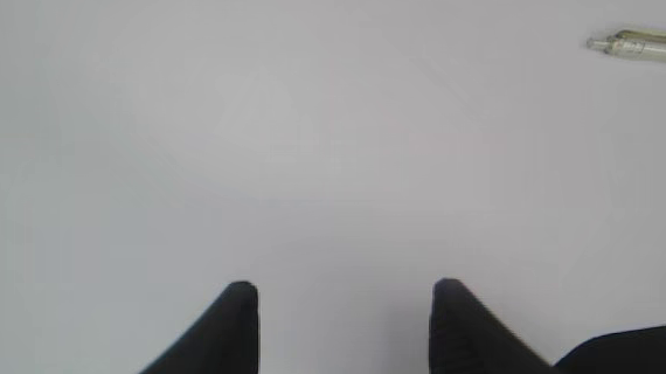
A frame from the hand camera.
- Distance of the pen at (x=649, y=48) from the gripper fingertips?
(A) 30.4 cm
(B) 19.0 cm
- A
